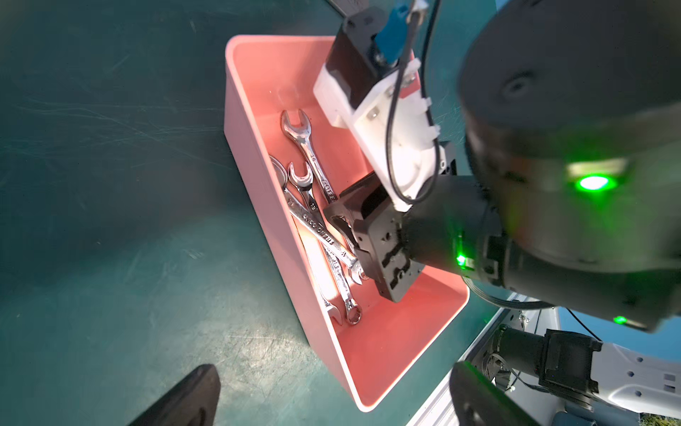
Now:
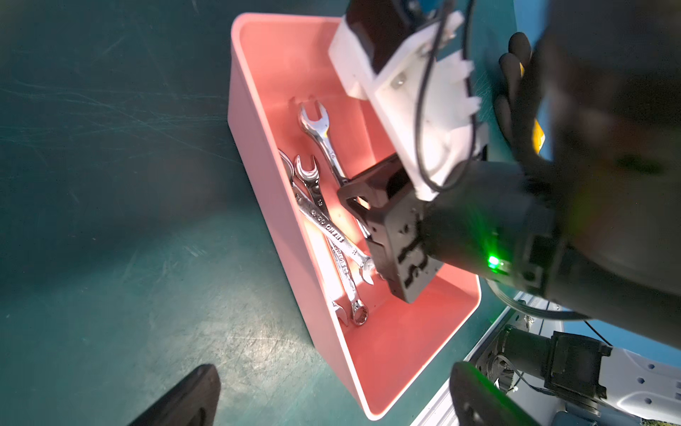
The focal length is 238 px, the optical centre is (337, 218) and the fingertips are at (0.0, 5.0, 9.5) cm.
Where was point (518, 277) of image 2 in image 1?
[481, 271]
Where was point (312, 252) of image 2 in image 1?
[304, 254]
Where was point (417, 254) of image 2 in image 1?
[400, 258]
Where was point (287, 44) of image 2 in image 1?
[277, 61]
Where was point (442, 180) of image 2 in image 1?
[415, 194]
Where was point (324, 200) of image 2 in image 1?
[317, 204]
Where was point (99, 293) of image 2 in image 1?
[102, 293]
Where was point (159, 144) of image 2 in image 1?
[160, 153]
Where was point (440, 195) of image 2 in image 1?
[414, 206]
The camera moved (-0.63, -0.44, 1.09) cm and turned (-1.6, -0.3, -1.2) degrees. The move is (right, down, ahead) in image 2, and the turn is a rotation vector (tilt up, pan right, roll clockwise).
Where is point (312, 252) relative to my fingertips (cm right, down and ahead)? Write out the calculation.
Match in image 1: (304, 254)
Lens distortion: small
With the camera's turn undone = (304, 254) rotated by (1.6, 0.3, 1.2) degrees = (305, 247)
Disparity in x = 305 - 312 = -7 px, too small to triangulate
Depth: about 13.0 cm
Right of the camera: about -1.4 cm
Down from the camera: about 1.7 cm
From the fingertips = (right, down, depth) - fingertips = (-1.4, 1.7, 13.0) - (0.0, 5.0, 9.5) = (-1.4, -3.3, 3.5) cm
Between the fingers? no
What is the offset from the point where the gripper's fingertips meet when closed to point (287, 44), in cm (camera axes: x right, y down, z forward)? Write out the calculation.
Match in image 1: (277, 61)
Lens distortion: small
With the camera's turn undone = (277, 61) rotated by (1.6, 0.3, 1.2) degrees = (281, 50)
Disparity in x = 281 - 287 = -6 px, too small to triangulate
Depth: about 13.5 cm
Right of the camera: about -2.9 cm
Down from the camera: about -9.3 cm
From the fingertips = (right, down, depth) - fingertips = (-2.9, -9.3, 13.5) - (0.0, 5.0, 9.5) = (-2.9, -14.3, 4.0) cm
Between the fingers? no
